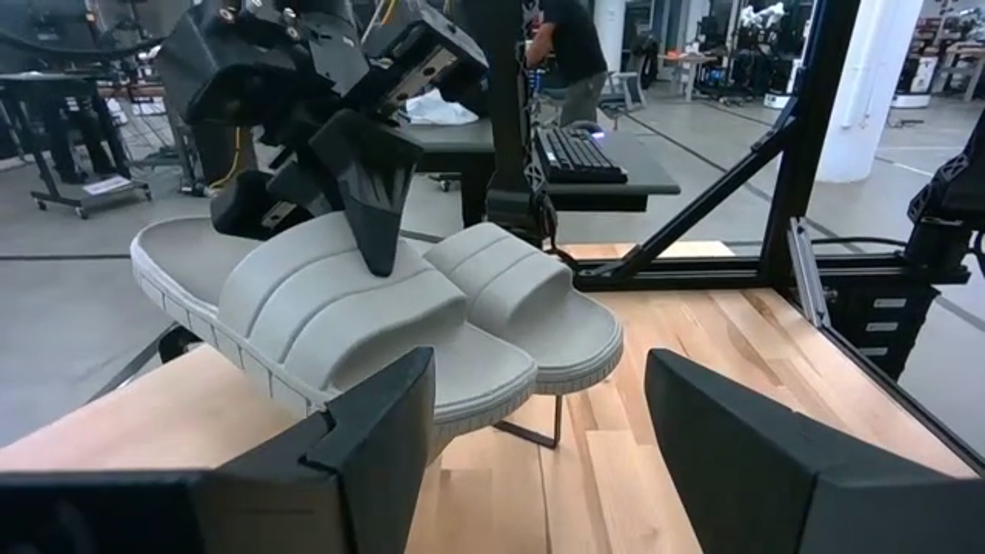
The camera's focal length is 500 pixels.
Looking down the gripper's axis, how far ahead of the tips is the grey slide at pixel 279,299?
0.109 meters

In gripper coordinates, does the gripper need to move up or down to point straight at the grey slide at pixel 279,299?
down

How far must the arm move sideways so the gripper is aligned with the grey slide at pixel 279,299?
0.108 meters to the left

